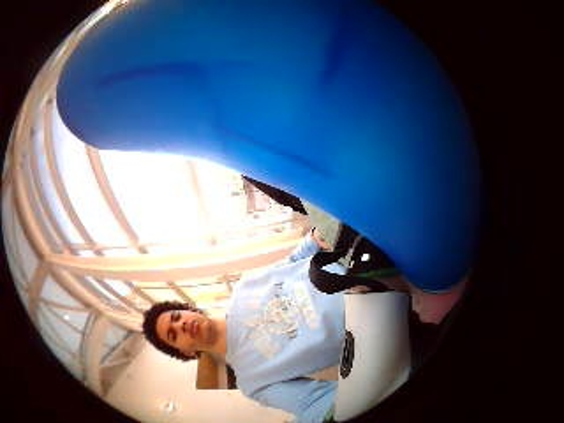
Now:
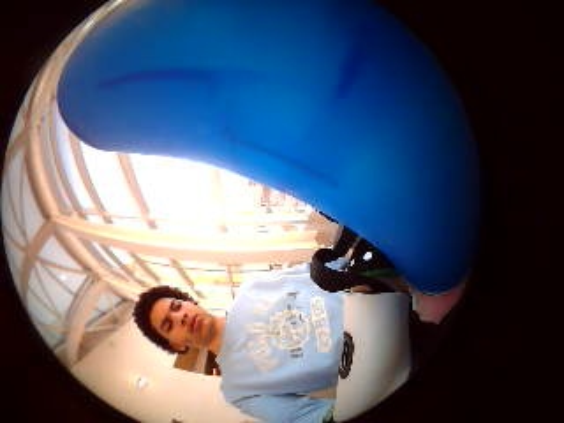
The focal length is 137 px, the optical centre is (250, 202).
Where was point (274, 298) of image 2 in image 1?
[263, 292]
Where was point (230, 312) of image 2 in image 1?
[228, 313]
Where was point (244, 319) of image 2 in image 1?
[241, 316]
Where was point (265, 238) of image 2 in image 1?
[254, 244]
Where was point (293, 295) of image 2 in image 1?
[279, 285]
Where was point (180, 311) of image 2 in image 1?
[180, 320]
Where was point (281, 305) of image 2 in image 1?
[270, 296]
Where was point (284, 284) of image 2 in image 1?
[270, 278]
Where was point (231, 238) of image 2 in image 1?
[222, 250]
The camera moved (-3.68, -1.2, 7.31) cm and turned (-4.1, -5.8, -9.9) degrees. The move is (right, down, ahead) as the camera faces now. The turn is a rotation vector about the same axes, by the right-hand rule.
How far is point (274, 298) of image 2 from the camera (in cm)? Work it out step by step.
Match in image 1: (263, 292)
Lens distortion: too large to triangulate
Depth ≈ 37.7 cm
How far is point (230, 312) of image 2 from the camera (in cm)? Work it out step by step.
Match in image 1: (228, 313)
Lens distortion: too large to triangulate
Depth ≈ 40.1 cm
